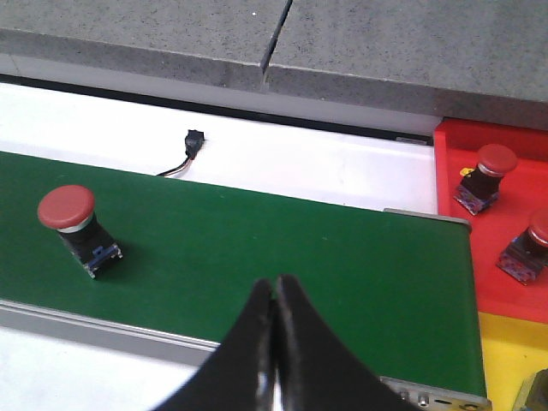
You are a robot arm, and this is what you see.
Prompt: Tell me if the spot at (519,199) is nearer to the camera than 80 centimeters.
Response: Yes

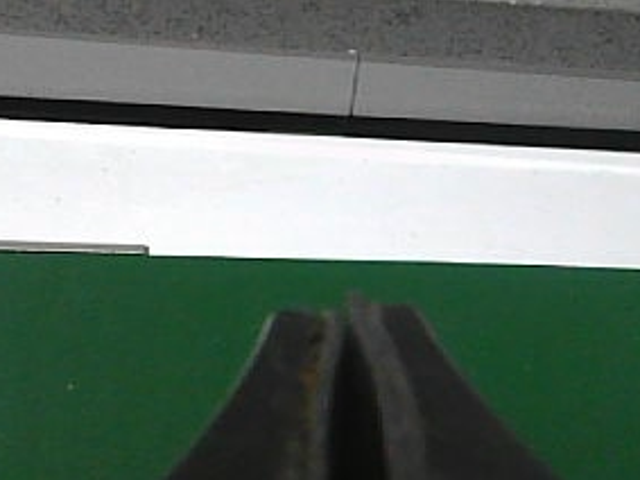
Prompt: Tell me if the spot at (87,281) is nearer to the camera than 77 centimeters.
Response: Yes

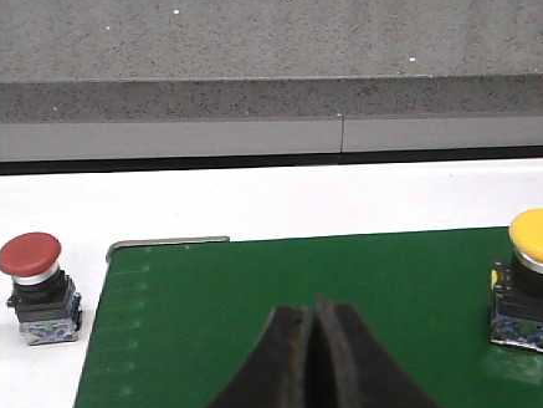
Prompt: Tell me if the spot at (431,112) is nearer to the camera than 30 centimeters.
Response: No

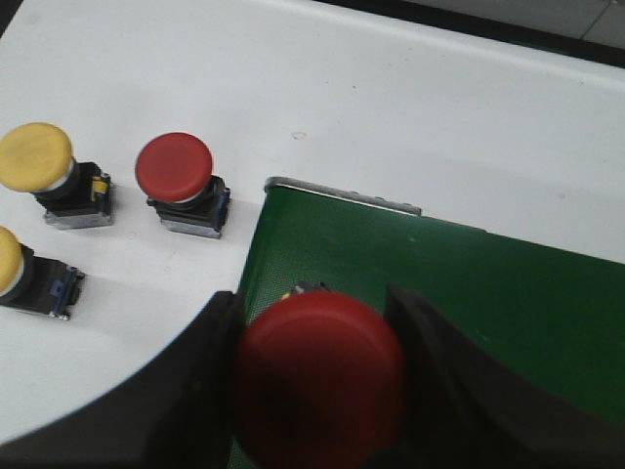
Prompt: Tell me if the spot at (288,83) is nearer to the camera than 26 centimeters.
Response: No

